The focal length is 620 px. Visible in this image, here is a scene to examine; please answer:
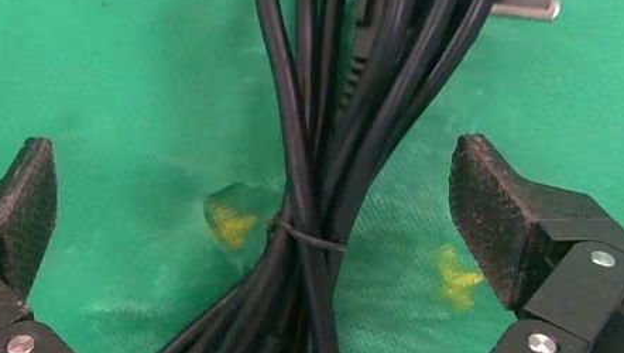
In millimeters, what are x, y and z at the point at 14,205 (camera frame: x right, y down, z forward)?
(-61, 6, 119)

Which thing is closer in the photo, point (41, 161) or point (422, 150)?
point (41, 161)

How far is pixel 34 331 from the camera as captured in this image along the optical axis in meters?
0.09

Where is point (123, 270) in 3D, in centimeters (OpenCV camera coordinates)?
(-5.8, 2.9, 18.5)

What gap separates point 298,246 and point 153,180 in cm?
5.6

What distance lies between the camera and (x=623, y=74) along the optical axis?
0.603ft

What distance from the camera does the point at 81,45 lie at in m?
0.18

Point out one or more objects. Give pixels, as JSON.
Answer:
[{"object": "cable", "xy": [352, 61]}]

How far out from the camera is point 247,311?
0.16 metres

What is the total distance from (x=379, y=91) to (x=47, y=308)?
0.12 meters

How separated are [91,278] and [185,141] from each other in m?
0.05

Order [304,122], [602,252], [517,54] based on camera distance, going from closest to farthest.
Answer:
[602,252] < [304,122] < [517,54]

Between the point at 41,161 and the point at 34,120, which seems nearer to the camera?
the point at 41,161

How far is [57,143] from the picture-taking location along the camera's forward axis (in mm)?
182

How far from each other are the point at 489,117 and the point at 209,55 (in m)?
0.08

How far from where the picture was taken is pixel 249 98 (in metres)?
0.18

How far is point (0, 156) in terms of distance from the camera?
182 millimetres

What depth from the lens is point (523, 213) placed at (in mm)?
129
